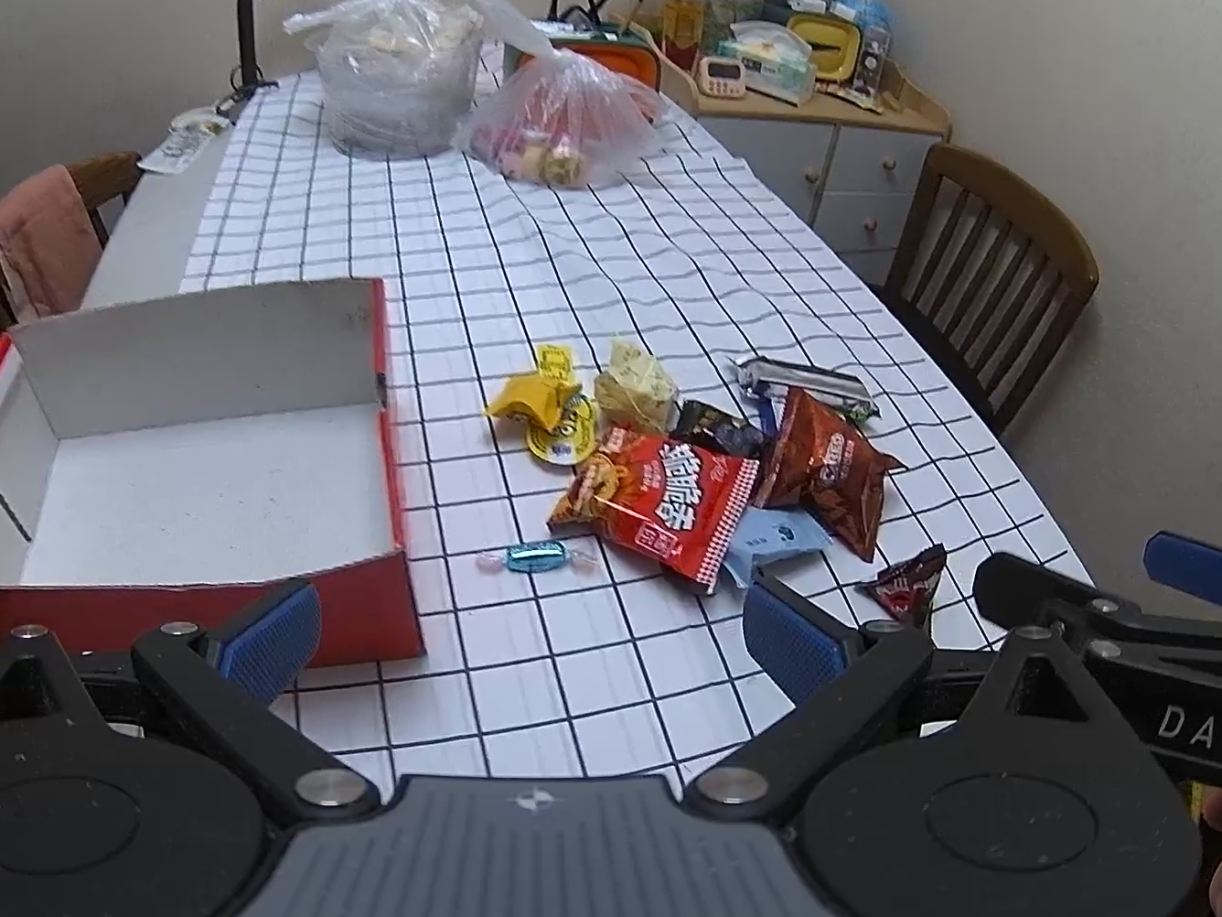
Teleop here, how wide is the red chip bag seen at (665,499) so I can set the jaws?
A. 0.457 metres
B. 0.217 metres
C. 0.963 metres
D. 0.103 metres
D.
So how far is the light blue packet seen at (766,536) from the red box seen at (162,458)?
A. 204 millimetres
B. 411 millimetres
B.
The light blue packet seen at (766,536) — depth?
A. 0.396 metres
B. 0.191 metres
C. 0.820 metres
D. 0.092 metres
A.
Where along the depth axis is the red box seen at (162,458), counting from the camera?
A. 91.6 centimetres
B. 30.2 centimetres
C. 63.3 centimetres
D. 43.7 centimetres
D.
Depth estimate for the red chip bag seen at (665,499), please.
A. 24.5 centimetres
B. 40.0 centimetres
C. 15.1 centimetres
B.
